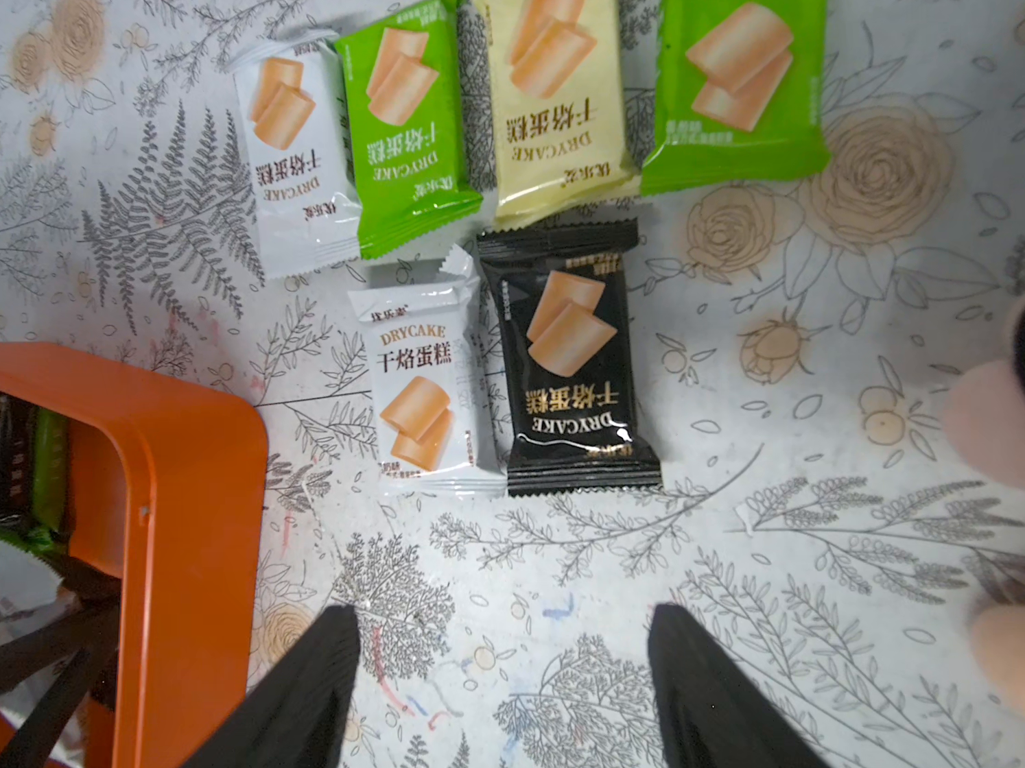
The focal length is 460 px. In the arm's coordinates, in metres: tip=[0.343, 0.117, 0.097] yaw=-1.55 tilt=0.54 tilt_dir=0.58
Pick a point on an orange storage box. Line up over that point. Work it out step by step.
Orange storage box: pixel (169, 443)
Going straight down, the gripper lands at: (572, 510)
Offset right in the picture ≈ -0.146 m
Offset up in the picture ≈ 0.022 m
Picture right, in the arm's axes = (cos(yaw), sin(yaw)) = (cos(-1.55), sin(-1.55)) = (0.021, -1.000)
Picture up, in the arm's axes = (-sin(yaw), cos(yaw)) = (1.000, 0.021)
Move = offset right × picture right + offset up × picture up = -0.146 × (0.021, -1.000) + 0.022 × (1.000, 0.021) = (0.019, 0.146) m
New position = tip + move = (0.343, 0.117) + (0.019, 0.146) = (0.362, 0.263) m
Length of the move = √(0.019² + 0.146²) = 0.147 m
Lined up already (within 0.02 m)? 0.147 ≥ 0.02, so no
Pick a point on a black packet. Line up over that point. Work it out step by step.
Black packet: pixel (580, 446)
Going straight down, the gripper lands at: (572, 510)
Offset right in the picture ≈ 0.005 m
Offset up in the picture ≈ 0.026 m
Picture right, in the arm's axes = (cos(yaw), sin(yaw)) = (cos(-1.55), sin(-1.55)) = (0.021, -1.000)
Picture up, in the arm's axes = (-sin(yaw), cos(yaw)) = (1.000, 0.021)
Move = offset right × picture right + offset up × picture up = 0.005 × (0.021, -1.000) + 0.026 × (1.000, 0.021) = (0.026, -0.004) m
New position = tip + move = (0.343, 0.117) + (0.026, -0.004) = (0.369, 0.113) m
Length of the move = √(0.026² + (-0.004)²) = 0.026 m
Lined up already (within 0.02 m)? 0.026 ≥ 0.02, so no
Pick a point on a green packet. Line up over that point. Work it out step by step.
Green packet: pixel (740, 60)
Going straight down, the gripper lands at: (572, 510)
Offset right in the picture ≈ 0.051 m
Offset up in the picture ≈ 0.133 m
Picture right, in the arm's axes = (cos(yaw), sin(yaw)) = (cos(-1.55), sin(-1.55)) = (0.021, -1.000)
Picture up, in the arm's axes = (-sin(yaw), cos(yaw)) = (1.000, 0.021)
Move = offset right × picture right + offset up × picture up = 0.051 × (0.021, -1.000) + 0.133 × (1.000, 0.021) = (0.134, -0.048) m
New position = tip + move = (0.343, 0.117) + (0.134, -0.048) = (0.477, 0.069) m
Length of the move = √(0.134² + (-0.048)²) = 0.142 m
Lined up already (within 0.02 m)? 0.142 ≥ 0.02, so no
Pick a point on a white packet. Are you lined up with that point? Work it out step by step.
White packet: pixel (416, 320)
Going straight down, the gripper lands at: (572, 510)
Offset right in the picture ≈ -0.056 m
Offset up in the picture ≈ 0.065 m
Picture right, in the arm's axes = (cos(yaw), sin(yaw)) = (cos(-1.55), sin(-1.55)) = (0.021, -1.000)
Picture up, in the arm's axes = (-sin(yaw), cos(yaw)) = (1.000, 0.021)
Move = offset right × picture right + offset up × picture up = -0.056 × (0.021, -1.000) + 0.065 × (1.000, 0.021) = (0.064, 0.057) m
New position = tip + move = (0.343, 0.117) + (0.064, 0.057) = (0.407, 0.174) m
Length of the move = √(0.064² + 0.057²) = 0.086 m
Lined up (within 0.02 m)? 0.086 ≥ 0.02, so no
